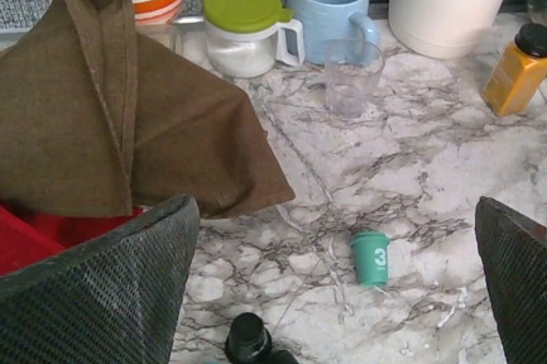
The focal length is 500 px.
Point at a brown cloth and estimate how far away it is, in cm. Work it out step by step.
Location: (91, 120)
Endpoints: (7, 53), (259, 208)
Size in pixels = √((259 - 7)² + (208 - 53)²) = 296 px
Actual size ≈ 25.4 cm
Distance = focal length × actual size / size in pixels = 500 × 25.4 / 296 = 42.9 cm
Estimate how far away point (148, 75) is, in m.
0.474
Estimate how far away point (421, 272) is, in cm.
45.3
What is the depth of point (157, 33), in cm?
53.7
